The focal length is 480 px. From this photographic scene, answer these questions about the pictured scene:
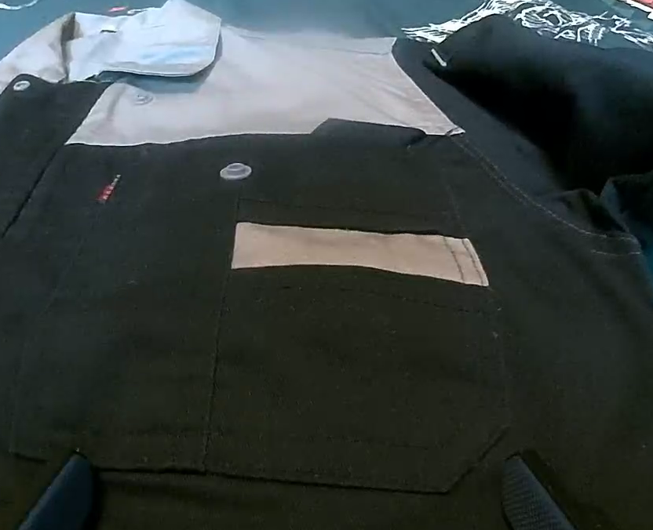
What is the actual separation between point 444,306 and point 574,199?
96 mm

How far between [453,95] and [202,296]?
0.202 metres

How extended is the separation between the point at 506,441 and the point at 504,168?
5.25 inches

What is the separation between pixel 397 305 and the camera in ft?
0.480

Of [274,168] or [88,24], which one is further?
[88,24]

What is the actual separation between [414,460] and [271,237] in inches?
3.48

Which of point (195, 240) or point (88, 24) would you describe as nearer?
point (195, 240)

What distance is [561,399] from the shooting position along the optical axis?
0.123m

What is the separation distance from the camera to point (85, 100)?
0.256 m

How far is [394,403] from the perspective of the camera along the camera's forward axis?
0.122 metres

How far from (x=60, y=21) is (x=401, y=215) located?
1.179ft

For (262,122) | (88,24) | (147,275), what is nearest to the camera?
(147,275)

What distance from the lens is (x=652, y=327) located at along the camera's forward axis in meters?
0.141

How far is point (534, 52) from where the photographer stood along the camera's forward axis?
230mm

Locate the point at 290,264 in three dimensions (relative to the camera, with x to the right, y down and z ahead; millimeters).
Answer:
(-12, 0, 156)

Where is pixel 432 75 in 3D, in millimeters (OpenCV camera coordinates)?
(68, -123, 293)

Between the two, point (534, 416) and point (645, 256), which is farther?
point (645, 256)

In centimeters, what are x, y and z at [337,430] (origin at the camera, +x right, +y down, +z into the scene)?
(0.3, 4.0, 11.5)

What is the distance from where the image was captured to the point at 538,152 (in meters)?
0.222

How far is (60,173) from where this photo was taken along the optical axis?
0.193 m

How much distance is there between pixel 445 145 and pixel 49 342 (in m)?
0.186

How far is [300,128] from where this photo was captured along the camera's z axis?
9.41 inches

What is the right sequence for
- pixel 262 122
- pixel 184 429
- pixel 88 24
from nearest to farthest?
pixel 184 429, pixel 262 122, pixel 88 24
